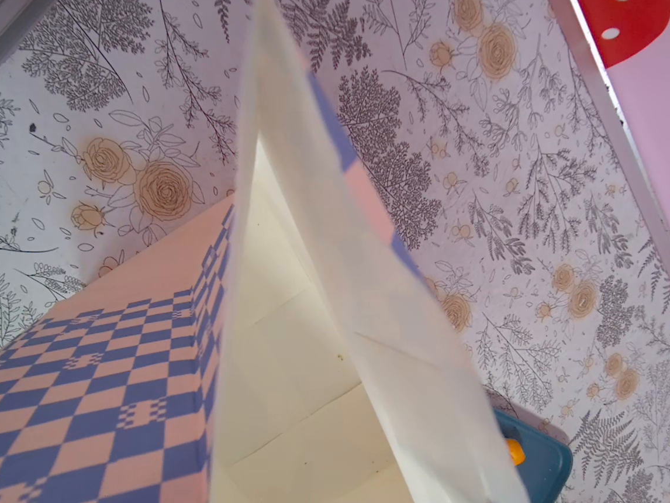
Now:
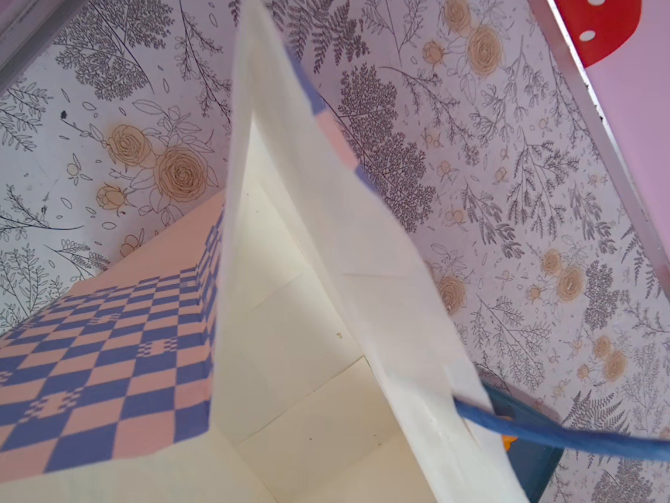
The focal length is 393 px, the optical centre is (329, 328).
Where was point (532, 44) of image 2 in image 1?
[550, 44]
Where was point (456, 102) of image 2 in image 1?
[466, 108]
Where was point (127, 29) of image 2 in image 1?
[102, 32]
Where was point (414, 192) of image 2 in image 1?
[418, 206]
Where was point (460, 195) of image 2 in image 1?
[467, 209]
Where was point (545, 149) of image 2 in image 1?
[560, 158]
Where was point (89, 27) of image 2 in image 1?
[59, 30]
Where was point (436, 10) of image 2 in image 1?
[445, 7]
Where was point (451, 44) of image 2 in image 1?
[460, 44]
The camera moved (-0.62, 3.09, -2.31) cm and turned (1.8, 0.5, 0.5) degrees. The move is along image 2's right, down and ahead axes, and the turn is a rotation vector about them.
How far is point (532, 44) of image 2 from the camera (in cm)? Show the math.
Same point in image 1: (550, 44)
Lens distortion: small, but non-square pixels can throw off triangulation
Depth ~ 38.1 cm
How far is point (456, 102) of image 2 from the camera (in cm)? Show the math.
Same point in image 1: (466, 108)
Lens distortion: small, but non-square pixels can throw off triangulation
Depth ~ 37.0 cm
